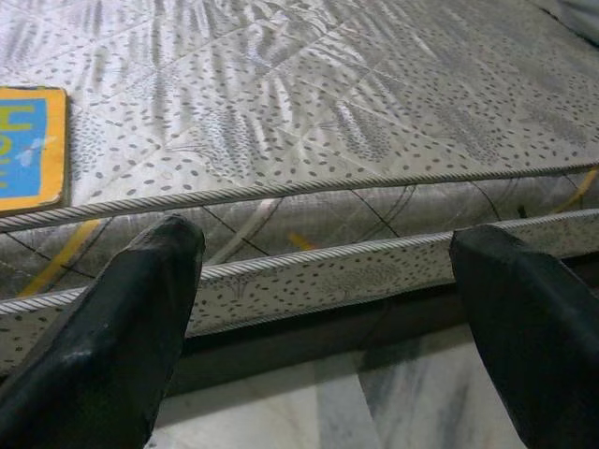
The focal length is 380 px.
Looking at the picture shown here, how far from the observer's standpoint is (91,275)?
319 millimetres

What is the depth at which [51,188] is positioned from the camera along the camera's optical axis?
0.304 metres

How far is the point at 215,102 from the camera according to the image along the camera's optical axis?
42.3 cm

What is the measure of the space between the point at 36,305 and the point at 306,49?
44.6cm

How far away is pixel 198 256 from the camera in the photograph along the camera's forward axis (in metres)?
0.096

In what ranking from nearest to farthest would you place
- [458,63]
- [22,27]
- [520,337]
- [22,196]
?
[520,337] < [22,196] < [22,27] < [458,63]

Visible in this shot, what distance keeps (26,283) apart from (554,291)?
0.353m

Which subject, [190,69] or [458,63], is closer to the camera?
[190,69]

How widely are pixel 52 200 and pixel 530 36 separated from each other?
0.860 metres

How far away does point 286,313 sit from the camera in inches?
18.76

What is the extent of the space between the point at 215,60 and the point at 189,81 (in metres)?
0.060

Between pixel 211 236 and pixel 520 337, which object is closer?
pixel 520 337

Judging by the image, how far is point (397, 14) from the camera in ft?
2.238

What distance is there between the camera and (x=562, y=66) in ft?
2.216

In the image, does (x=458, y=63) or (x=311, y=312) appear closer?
(x=311, y=312)

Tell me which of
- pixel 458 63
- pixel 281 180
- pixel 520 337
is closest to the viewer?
pixel 520 337

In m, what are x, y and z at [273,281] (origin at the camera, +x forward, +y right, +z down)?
(0.399, -0.028, 0.063)

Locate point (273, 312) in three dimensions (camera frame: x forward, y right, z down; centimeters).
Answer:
(46.1, -3.2, 11.2)

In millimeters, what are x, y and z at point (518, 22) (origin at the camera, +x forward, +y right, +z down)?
(786, 448, -407)

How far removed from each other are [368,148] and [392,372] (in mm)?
464

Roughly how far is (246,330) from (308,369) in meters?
0.237

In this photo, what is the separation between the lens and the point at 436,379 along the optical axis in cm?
70.5

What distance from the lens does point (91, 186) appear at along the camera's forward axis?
32.1cm
